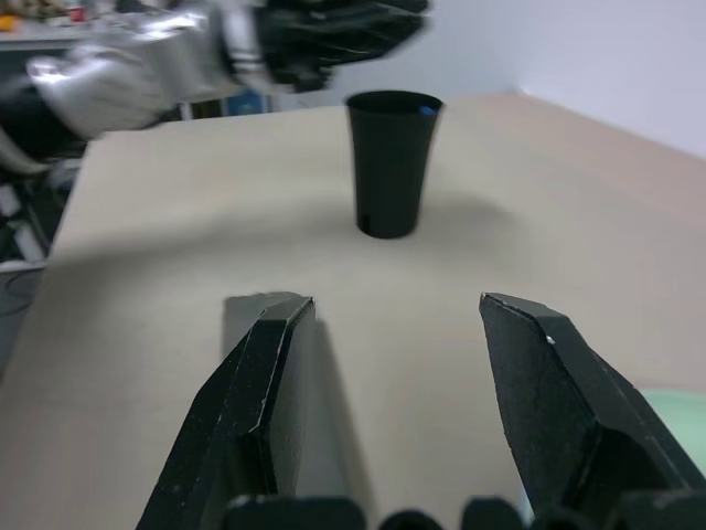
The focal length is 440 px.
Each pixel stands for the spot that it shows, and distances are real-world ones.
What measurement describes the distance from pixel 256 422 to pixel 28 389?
26.5 cm

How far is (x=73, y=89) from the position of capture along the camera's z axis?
28.1 cm

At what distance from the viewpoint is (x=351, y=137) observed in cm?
36.1

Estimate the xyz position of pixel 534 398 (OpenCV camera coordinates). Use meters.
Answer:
(0.033, 0.023, 0.075)

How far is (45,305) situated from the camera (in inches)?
12.45

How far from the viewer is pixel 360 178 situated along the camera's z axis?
0.372 m

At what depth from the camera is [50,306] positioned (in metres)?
0.315

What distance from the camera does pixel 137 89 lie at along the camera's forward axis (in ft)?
0.960

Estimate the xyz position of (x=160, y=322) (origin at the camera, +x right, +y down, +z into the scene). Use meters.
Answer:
(-0.129, 0.041, 0.300)

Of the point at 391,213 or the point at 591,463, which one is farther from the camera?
the point at 391,213

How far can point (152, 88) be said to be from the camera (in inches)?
11.67

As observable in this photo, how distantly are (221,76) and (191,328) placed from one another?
176 mm

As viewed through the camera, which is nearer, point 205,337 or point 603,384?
point 603,384

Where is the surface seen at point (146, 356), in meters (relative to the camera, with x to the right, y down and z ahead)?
(-0.127, 0.059, 0.275)

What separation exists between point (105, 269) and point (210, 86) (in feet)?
0.561

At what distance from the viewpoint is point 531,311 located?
0.265ft

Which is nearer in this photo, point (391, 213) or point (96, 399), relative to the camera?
point (96, 399)

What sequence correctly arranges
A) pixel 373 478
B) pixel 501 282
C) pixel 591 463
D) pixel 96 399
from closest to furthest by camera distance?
pixel 591 463 < pixel 373 478 < pixel 96 399 < pixel 501 282

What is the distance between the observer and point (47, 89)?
0.280 m

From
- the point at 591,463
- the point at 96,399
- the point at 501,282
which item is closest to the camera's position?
the point at 591,463

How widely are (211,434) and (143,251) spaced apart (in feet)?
1.149

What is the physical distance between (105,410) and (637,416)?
25.9cm

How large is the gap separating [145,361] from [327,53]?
0.754 ft
